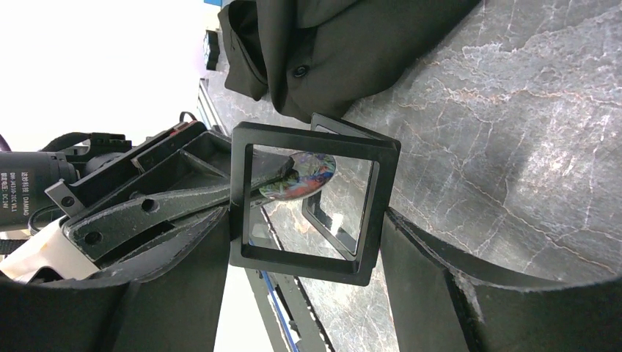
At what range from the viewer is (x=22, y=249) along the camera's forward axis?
0.560 ft

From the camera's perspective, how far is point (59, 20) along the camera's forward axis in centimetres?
58.7

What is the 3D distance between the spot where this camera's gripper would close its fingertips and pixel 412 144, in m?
0.09

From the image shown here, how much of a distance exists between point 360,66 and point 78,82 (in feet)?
2.30

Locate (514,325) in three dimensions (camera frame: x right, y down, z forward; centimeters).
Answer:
(3.5, 2.6, 5.4)

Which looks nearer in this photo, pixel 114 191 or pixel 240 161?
pixel 240 161

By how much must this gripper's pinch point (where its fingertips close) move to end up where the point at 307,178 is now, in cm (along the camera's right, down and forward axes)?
(0.1, -1.6, 0.2)

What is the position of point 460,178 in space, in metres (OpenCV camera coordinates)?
(0.078, 0.001, 0.164)

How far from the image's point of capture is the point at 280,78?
0.28 m

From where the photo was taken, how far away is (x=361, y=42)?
197 mm

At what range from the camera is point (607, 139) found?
113 mm

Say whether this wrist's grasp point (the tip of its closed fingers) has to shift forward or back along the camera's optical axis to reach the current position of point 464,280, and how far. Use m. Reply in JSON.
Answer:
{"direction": "back", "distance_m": 0.084}

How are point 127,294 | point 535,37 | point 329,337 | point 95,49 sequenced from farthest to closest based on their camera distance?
point 95,49 > point 329,337 > point 535,37 > point 127,294

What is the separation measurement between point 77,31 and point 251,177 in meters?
0.68

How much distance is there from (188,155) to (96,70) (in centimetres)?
62.6

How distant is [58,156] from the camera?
0.23 meters

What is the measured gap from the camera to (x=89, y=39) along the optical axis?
62.2 centimetres

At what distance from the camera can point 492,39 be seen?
148 mm

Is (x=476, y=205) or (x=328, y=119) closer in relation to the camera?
(x=476, y=205)

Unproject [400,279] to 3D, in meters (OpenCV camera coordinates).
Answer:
(0.032, 0.036, 0.111)

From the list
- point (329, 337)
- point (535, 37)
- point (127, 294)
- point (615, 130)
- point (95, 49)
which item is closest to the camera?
point (127, 294)

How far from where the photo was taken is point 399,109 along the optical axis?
20.0cm

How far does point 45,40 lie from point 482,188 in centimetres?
77.7

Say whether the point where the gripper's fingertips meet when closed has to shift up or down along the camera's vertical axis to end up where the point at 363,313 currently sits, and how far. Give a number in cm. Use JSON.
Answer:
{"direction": "down", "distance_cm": 8.5}

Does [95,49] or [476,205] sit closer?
[476,205]

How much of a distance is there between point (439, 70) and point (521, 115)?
0.05m

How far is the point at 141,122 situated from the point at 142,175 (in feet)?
2.16
